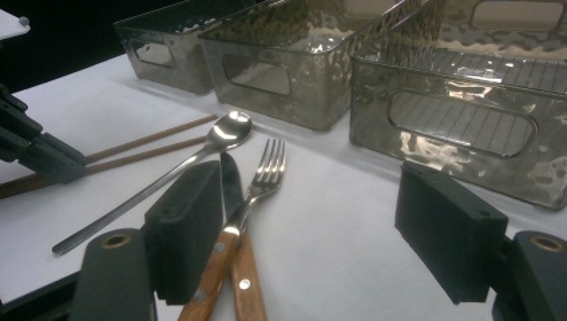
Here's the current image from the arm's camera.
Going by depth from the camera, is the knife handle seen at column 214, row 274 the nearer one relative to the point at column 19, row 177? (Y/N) Y
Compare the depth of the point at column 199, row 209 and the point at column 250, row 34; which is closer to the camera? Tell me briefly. The point at column 199, row 209.
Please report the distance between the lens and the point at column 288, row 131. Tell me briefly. Depth: 28.5 cm.
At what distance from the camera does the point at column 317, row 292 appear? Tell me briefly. Roughly 16.0 cm from the viewpoint.
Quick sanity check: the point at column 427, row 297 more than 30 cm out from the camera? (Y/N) N
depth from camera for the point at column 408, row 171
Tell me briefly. Maybe 9.3 cm.
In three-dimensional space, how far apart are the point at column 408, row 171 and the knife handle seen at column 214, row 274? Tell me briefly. It comes to 11.4 cm.
